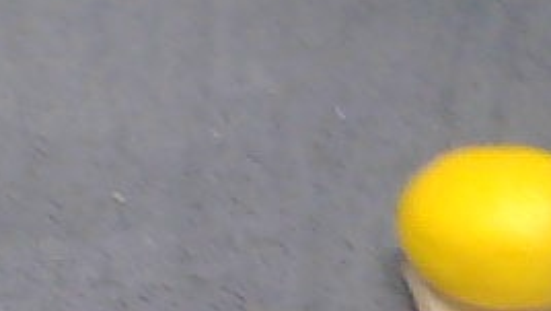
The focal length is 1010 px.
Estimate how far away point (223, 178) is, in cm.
53.4
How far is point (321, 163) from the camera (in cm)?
53.9
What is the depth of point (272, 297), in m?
0.463
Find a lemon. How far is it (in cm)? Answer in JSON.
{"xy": [508, 229], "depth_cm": 37.9}
